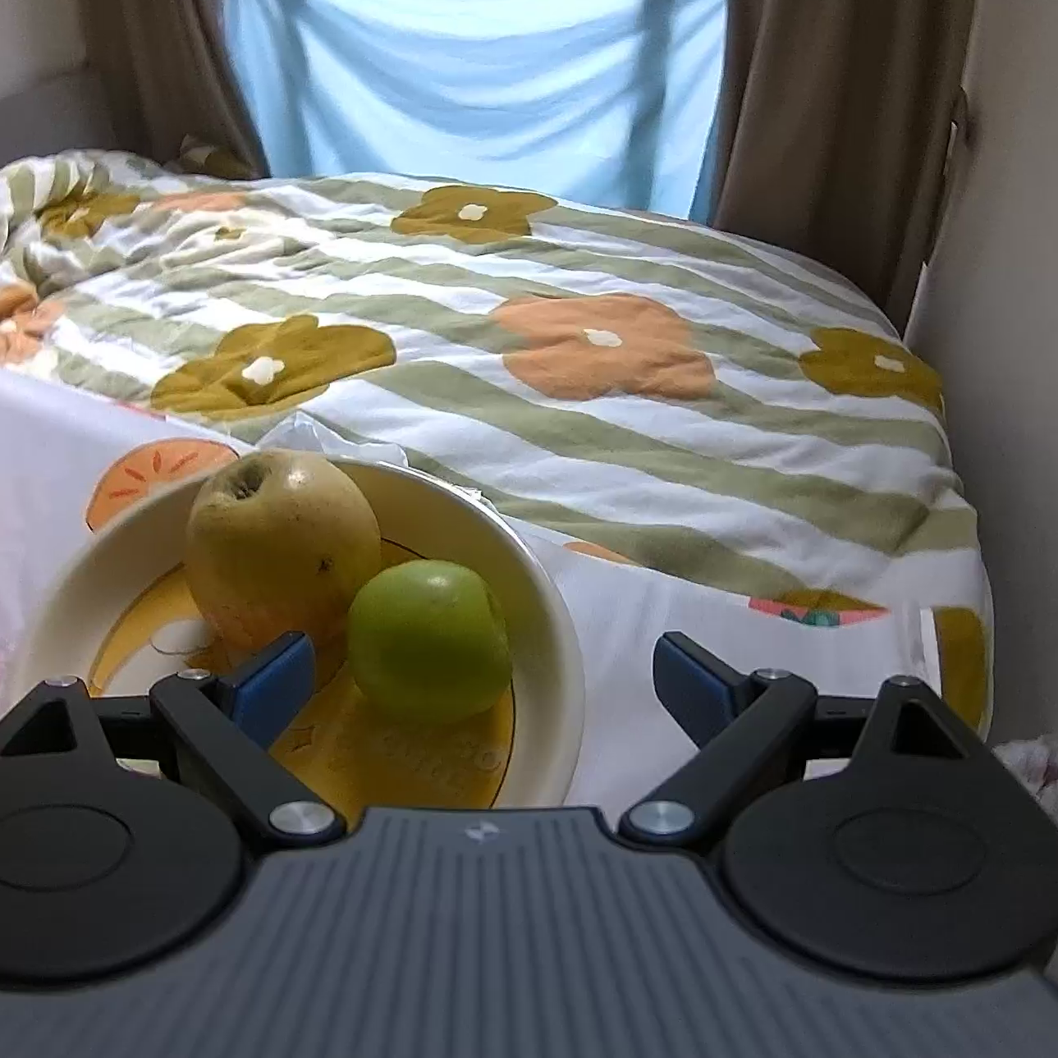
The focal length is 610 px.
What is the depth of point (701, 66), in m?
1.065
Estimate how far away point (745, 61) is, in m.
0.933
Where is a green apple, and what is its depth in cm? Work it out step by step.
Position in the image: (430, 640)
Endpoints: (346, 641), (509, 641)
Span in the image = 509 - 346 = 163 px
True span ≈ 5.0 cm
Depth = focal length · true span / span in the image = 610 · 5.0 / 163 = 18.7 cm
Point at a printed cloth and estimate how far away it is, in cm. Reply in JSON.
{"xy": [20, 499], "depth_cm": 27.6}
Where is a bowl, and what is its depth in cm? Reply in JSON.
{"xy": [558, 615], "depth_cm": 19.8}
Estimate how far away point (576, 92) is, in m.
1.193
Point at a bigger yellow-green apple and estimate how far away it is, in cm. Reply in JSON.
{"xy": [282, 549], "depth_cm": 18.6}
